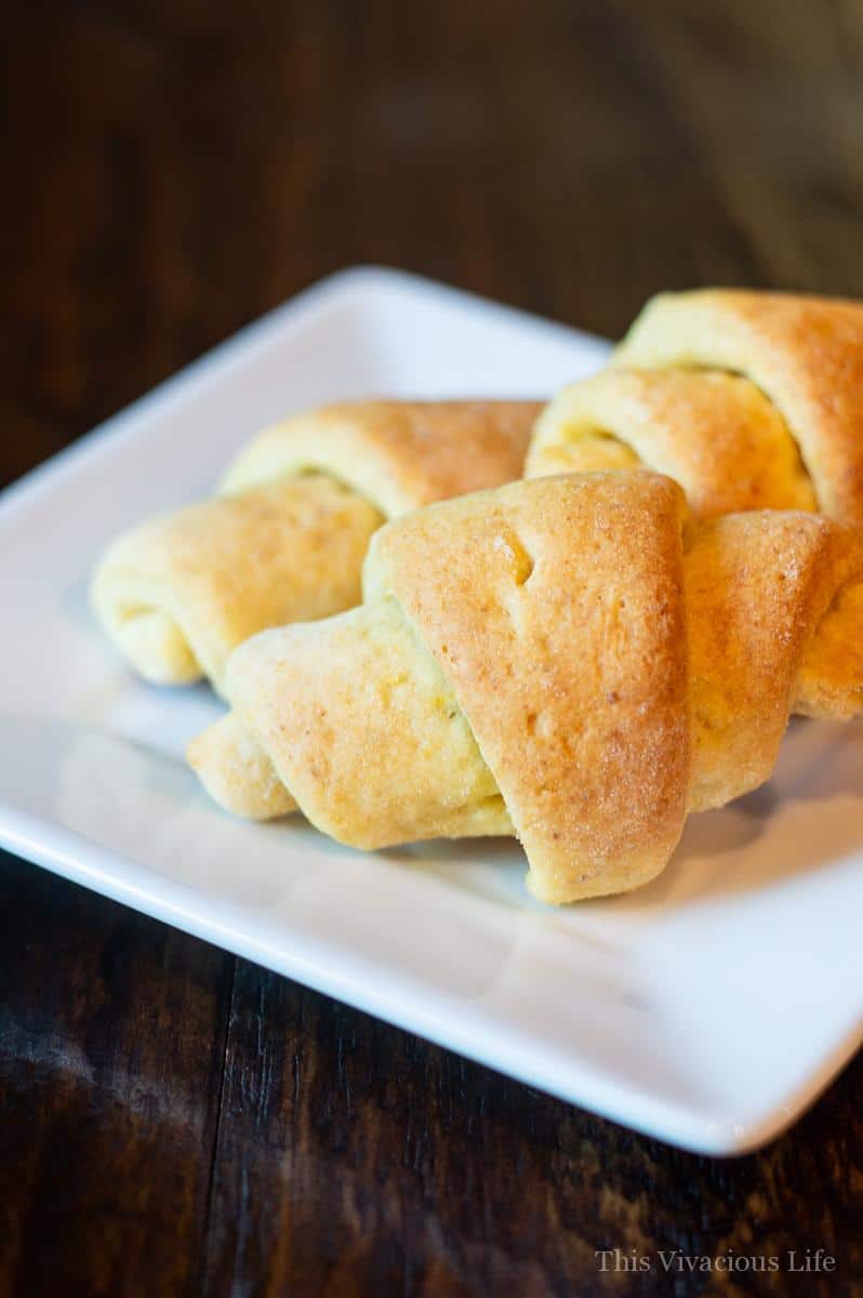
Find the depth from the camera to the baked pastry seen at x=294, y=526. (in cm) About 37.1 cm.
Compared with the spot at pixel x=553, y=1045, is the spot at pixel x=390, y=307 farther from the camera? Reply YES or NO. YES.
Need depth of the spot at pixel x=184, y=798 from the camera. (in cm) About 34.9 cm.
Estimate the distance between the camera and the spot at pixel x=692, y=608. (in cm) About 32.1 cm.
